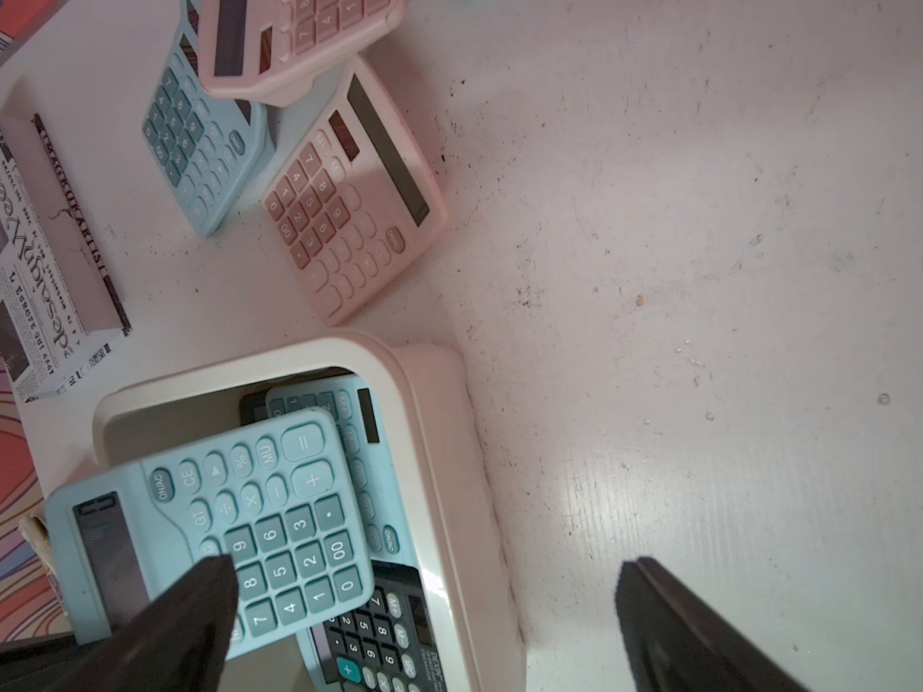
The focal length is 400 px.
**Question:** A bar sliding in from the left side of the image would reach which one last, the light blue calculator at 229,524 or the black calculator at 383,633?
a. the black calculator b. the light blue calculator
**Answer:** a

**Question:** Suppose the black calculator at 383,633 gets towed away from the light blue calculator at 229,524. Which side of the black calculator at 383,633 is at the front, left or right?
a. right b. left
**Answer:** a

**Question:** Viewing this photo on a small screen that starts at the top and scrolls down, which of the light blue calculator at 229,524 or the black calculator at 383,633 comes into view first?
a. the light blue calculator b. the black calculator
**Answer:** a

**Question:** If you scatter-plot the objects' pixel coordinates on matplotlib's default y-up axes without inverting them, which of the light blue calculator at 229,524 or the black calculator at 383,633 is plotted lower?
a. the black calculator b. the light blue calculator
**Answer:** b

